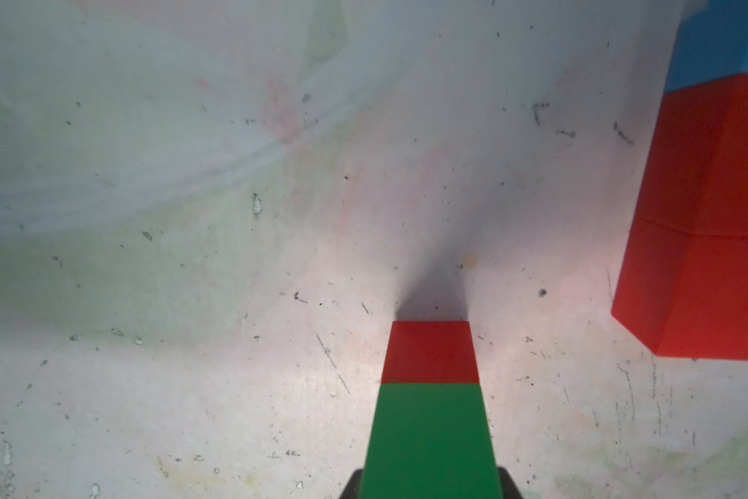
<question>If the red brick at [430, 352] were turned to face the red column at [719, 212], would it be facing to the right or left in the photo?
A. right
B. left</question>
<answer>A. right</answer>
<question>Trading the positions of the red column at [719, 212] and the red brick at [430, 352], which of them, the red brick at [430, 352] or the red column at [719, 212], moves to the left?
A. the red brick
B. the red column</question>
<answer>B. the red column</answer>
